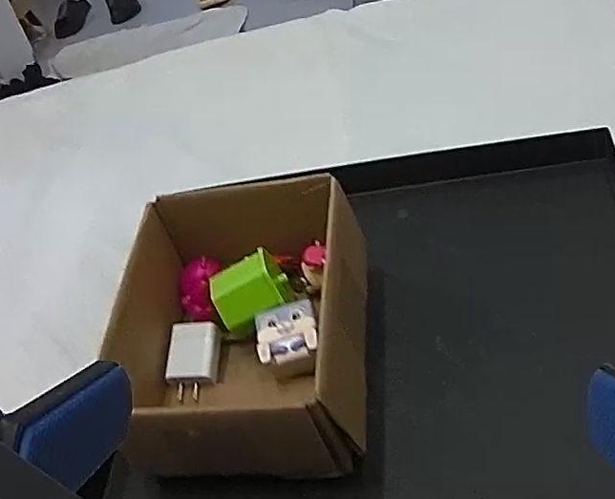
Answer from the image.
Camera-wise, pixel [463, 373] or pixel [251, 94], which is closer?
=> Pixel [463, 373].
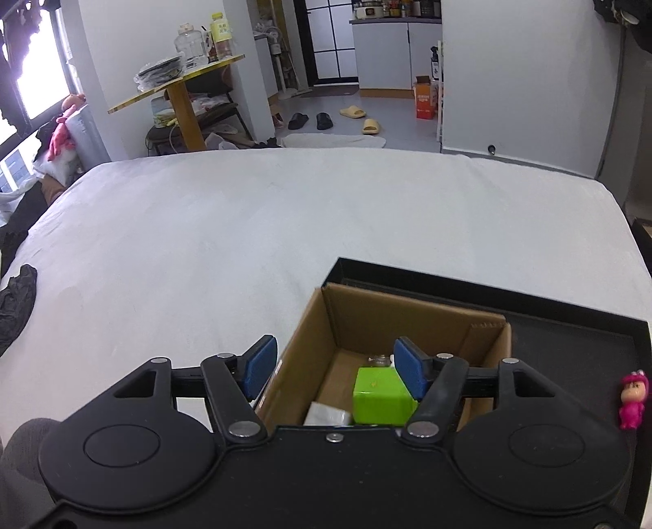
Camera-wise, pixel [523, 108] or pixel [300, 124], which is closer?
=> Pixel [523, 108].
